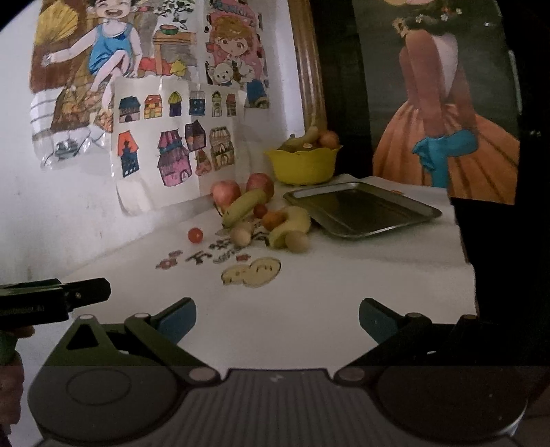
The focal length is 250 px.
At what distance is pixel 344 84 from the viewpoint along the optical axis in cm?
82.1

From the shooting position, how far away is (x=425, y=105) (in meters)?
0.695

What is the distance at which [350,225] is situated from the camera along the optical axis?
1.243 ft

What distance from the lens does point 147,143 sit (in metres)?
0.405

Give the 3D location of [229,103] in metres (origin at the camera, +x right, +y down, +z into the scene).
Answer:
(-0.119, -0.336, 0.561)

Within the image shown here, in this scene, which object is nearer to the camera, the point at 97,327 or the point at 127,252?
the point at 97,327

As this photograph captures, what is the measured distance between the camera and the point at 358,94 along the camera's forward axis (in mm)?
811

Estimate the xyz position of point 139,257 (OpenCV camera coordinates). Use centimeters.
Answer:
(-21.0, 2.8, 34.9)

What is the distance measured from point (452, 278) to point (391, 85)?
2.684 feet

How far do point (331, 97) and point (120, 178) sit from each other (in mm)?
828

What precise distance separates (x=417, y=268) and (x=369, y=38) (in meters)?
0.912

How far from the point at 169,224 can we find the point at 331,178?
47.8 cm

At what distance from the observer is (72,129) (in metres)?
0.276

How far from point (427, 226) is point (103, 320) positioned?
0.446 m

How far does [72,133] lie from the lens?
277mm

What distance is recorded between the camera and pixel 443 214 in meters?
0.374

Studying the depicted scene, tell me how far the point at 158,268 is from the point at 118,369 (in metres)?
0.287

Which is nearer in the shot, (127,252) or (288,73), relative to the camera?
(127,252)

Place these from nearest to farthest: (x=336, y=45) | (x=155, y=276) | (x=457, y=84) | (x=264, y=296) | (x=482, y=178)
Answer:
(x=264, y=296)
(x=155, y=276)
(x=457, y=84)
(x=482, y=178)
(x=336, y=45)

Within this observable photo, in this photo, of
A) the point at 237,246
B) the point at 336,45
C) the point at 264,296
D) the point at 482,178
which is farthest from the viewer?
the point at 336,45

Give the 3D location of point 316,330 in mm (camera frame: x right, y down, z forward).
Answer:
(30, 72, 188)

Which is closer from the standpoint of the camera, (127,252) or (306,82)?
(127,252)

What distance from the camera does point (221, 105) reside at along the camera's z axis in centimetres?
54.2
